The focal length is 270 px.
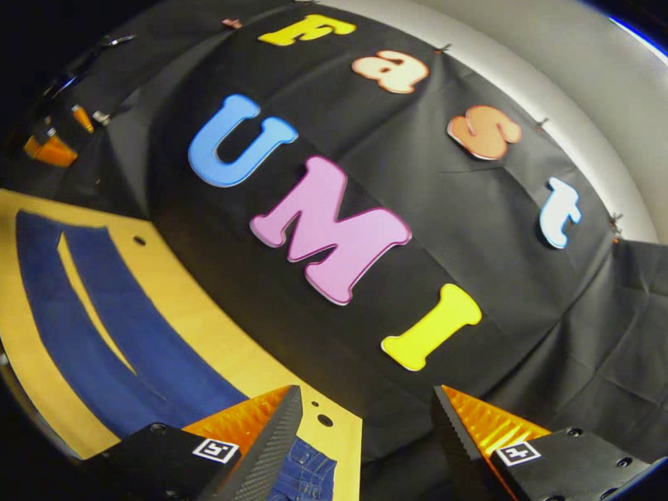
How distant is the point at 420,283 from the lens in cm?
64.6

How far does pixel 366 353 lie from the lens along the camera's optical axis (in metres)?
0.672

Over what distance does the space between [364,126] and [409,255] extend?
427 mm

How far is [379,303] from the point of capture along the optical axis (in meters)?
0.665

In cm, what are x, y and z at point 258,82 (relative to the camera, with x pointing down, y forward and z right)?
(-64.6, 69.6, -27.6)

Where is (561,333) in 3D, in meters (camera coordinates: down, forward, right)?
(0.294, 0.575, 0.729)

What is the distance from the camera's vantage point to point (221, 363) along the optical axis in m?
0.560

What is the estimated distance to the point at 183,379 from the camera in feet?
1.371

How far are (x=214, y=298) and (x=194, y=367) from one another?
348mm

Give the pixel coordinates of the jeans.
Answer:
[108, 329]

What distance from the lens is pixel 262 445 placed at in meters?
0.069

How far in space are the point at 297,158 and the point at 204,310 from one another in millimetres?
571

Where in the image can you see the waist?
(305, 486)

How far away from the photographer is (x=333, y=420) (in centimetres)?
60.0

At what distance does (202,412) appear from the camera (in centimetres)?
36.0

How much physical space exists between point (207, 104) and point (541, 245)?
1.209 m
